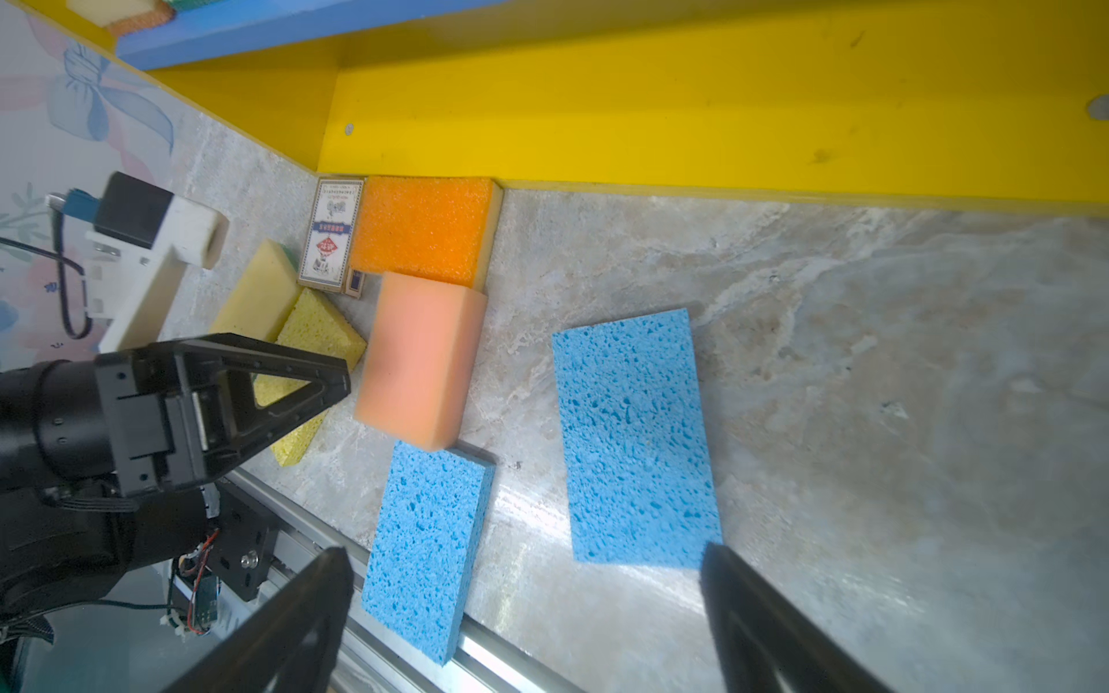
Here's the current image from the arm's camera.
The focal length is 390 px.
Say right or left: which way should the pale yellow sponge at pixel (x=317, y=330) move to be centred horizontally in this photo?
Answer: Right
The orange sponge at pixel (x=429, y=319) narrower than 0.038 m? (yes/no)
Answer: No
